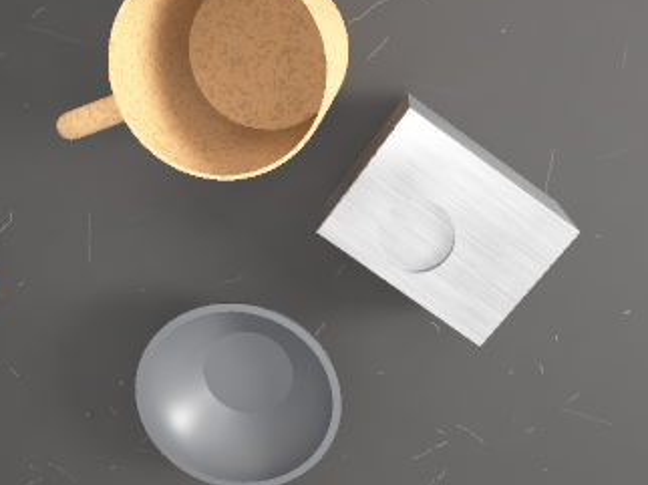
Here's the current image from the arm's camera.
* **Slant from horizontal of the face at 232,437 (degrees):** 41
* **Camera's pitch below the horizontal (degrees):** 70
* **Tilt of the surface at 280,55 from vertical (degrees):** 90
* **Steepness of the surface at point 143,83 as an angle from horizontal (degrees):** 90
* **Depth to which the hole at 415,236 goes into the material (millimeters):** 4
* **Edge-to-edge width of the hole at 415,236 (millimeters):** 31
